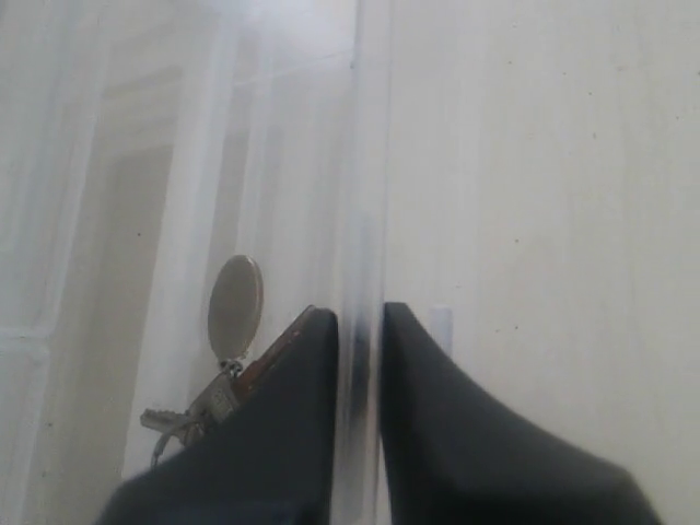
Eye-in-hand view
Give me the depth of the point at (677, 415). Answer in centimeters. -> 18.7
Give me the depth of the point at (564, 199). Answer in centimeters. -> 22.7
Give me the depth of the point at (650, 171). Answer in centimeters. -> 21.1
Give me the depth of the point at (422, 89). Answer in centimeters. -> 28.4
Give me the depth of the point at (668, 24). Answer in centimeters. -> 22.0
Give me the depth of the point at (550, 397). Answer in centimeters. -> 21.1
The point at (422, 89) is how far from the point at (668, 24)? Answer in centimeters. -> 11.1
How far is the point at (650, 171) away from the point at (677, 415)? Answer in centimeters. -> 9.0
